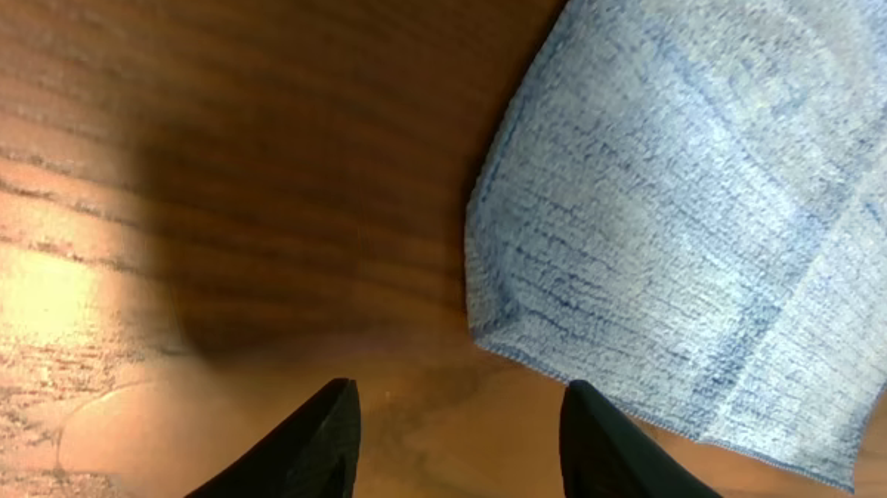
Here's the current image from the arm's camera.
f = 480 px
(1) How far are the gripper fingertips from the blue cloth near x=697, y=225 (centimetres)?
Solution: 11.6 cm.
